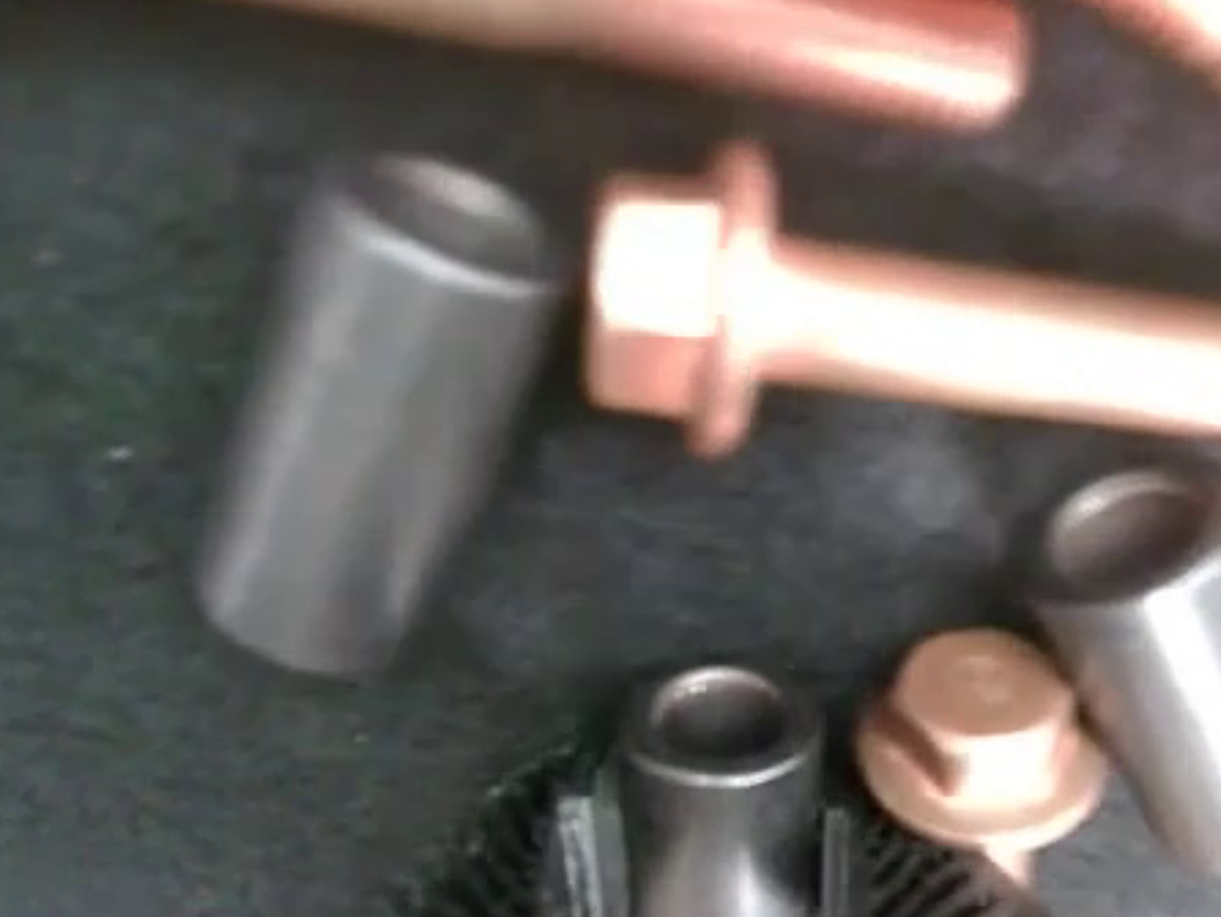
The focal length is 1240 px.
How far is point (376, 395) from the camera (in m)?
0.079
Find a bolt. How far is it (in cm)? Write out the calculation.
Position in the image: (978, 762)
Endpoints: (901, 669), (1065, 834)
Size in the image = sqrt((1065 - 901)^2 + (834 - 669)^2) = 233 px
Real size ≈ 2.0 cm
Depth = focal length * real size / size in the image = 1240 * 2.0 / 233 = 10.6 cm
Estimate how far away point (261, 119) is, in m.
0.083
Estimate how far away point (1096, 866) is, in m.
0.131
